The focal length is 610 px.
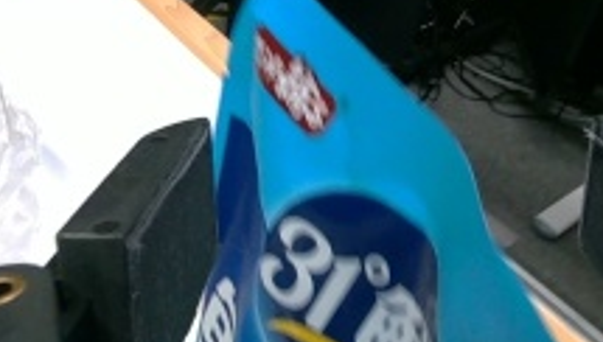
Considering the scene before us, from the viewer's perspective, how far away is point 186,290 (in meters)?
0.085

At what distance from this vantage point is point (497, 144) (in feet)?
5.518

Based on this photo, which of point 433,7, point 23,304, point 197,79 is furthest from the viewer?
point 433,7

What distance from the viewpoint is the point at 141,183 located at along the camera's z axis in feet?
0.258

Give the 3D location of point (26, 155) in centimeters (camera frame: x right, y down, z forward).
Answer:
(-16.2, -1.0, 37.3)

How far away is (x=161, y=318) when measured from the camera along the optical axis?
77 mm

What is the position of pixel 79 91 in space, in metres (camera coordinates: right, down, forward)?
(-0.184, -0.068, 0.519)

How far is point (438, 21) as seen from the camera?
5.923 ft

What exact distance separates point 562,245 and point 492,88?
65.1 cm

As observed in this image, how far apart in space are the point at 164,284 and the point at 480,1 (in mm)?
2032

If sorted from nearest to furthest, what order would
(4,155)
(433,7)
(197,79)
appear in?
(4,155)
(197,79)
(433,7)

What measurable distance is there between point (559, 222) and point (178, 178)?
149.3cm

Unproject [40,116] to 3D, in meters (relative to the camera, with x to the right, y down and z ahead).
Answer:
(-0.202, -0.044, 0.489)

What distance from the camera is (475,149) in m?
1.645

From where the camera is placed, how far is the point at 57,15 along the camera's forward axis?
595 mm

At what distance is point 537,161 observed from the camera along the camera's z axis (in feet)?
5.418

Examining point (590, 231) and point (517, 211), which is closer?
point (590, 231)

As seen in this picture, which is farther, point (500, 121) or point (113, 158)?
point (500, 121)

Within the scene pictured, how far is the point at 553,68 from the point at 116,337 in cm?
176.4

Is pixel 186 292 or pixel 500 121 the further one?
pixel 500 121

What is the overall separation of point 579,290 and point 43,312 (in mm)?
1438

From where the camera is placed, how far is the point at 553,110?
1.804m

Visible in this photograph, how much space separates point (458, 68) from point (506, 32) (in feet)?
0.977
